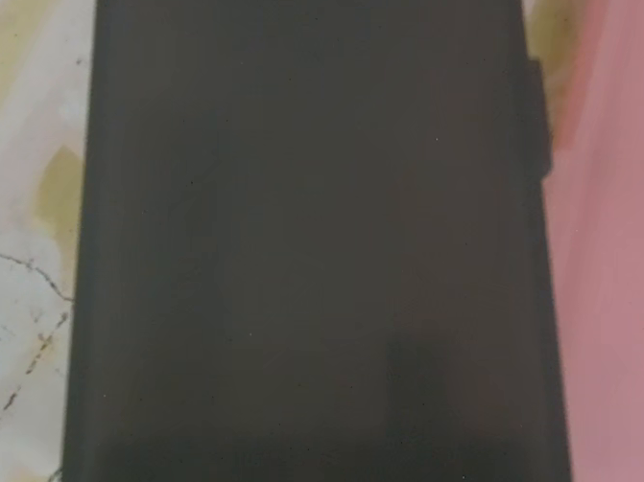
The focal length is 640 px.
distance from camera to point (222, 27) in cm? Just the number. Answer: 9.9
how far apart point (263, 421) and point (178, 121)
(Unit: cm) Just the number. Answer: 4.3
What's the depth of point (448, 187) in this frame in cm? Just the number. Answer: 9.2
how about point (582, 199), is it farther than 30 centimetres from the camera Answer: No
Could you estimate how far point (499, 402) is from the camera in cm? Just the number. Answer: 8.6
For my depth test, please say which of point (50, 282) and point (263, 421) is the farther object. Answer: point (50, 282)
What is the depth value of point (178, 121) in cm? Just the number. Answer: 9.6
